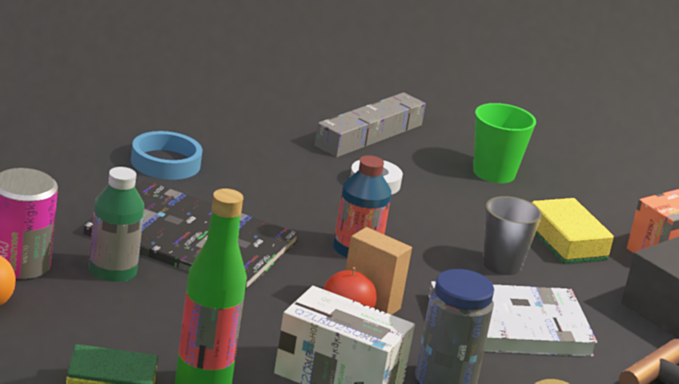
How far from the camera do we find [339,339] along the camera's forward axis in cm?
196.2

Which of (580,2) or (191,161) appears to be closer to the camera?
(191,161)

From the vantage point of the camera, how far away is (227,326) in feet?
6.28

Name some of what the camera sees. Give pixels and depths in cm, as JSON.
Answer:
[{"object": "bottle", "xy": [214, 299], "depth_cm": 189.2}]

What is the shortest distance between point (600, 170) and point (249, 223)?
57.6 cm

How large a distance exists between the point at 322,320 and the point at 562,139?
2.641 feet

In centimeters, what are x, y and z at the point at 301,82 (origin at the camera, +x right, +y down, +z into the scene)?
(-5.6, -16.1, 271.7)

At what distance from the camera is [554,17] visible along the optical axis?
3109 millimetres

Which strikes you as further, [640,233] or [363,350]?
[640,233]

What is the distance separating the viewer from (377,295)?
2.15m

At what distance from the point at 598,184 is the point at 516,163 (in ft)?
0.43

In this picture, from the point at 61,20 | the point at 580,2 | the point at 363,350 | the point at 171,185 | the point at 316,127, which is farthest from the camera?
the point at 580,2

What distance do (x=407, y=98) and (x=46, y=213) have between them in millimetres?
717

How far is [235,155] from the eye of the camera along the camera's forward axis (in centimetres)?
247.3

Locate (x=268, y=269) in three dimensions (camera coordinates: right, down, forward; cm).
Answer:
(-8.5, 9.3, 221.7)

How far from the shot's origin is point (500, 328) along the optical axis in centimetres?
213.4

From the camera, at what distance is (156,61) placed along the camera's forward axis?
2710mm

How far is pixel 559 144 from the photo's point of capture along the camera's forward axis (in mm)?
2657
